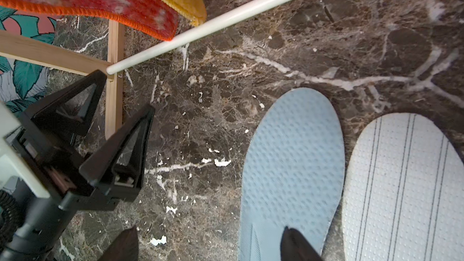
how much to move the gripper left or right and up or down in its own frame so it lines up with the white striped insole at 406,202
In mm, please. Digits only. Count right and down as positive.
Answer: 137, 42
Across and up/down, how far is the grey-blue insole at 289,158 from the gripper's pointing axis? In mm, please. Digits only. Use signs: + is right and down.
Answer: 72, 48
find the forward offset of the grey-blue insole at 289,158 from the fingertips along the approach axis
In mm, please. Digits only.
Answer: 108
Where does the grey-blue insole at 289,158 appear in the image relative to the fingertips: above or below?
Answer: above
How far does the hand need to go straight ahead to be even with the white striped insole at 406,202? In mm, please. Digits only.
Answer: 57
